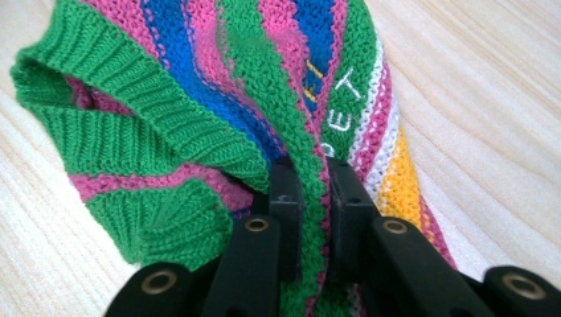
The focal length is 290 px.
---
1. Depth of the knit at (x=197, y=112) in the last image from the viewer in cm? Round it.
Roughly 10 cm from the viewpoint.
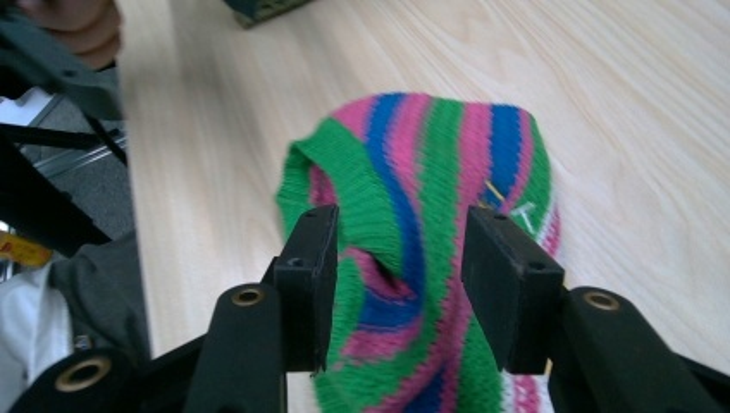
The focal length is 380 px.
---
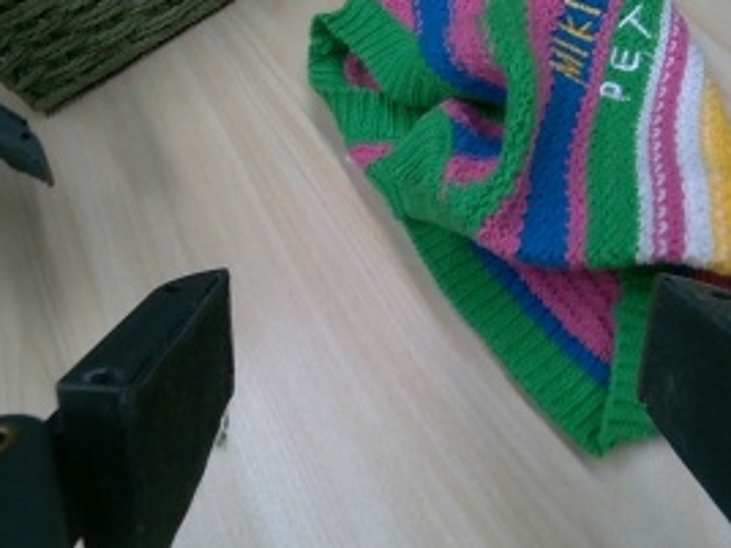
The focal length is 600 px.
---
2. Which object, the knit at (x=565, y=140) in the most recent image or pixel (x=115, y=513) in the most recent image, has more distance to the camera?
My answer is the knit at (x=565, y=140) in the most recent image.
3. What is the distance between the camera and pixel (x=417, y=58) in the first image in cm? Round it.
The depth is 13 cm.
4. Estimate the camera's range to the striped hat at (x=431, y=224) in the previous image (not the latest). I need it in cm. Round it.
The depth is 15 cm.
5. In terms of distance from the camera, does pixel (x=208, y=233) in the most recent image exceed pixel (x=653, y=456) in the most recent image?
yes
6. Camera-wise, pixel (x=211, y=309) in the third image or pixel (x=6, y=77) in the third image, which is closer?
Going with pixel (x=211, y=309) in the third image.
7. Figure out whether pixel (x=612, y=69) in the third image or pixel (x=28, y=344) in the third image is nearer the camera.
The closer one is pixel (x=612, y=69) in the third image.
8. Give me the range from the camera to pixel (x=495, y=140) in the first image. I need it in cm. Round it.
12 cm.
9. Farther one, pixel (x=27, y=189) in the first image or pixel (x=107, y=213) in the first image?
Pixel (x=27, y=189) in the first image, I'd say.
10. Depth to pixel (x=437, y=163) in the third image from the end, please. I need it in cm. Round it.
12 cm from the camera.
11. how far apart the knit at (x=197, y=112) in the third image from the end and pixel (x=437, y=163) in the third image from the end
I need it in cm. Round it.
The distance is about 10 cm.
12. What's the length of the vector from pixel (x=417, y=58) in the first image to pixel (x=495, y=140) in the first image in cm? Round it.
Best guess: 5 cm.
